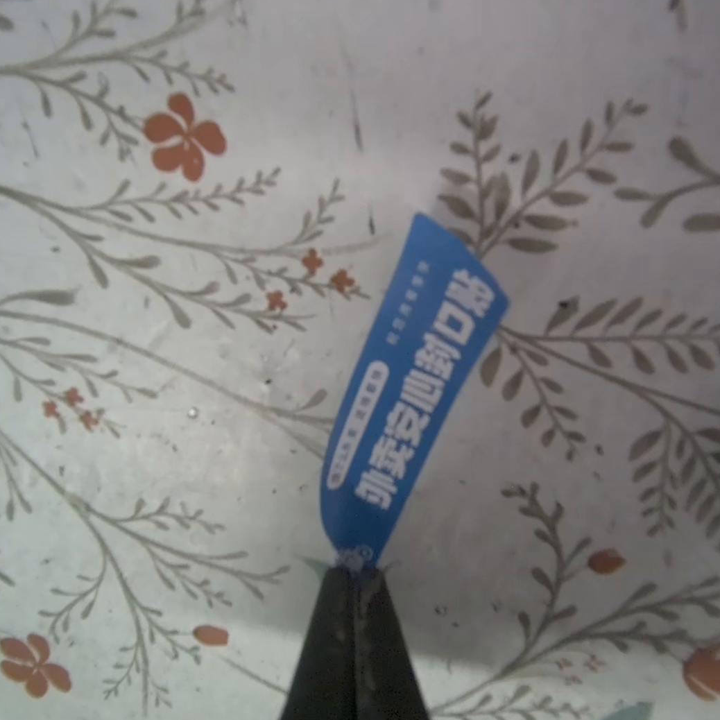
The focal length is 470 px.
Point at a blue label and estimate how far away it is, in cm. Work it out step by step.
Location: (445, 302)
Edge pixels: (353, 375), (447, 412)
Span in pixels = sqrt((447 - 353)^2 + (412 - 375)^2) = 101 px
Physical span ≈ 1.9 cm
Distance = focal length * physical span / span in pixels = 470 * 1.9 / 101 = 8.8 cm
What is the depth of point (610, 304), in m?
0.084
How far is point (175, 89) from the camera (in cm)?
8.4
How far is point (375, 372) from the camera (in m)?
0.089
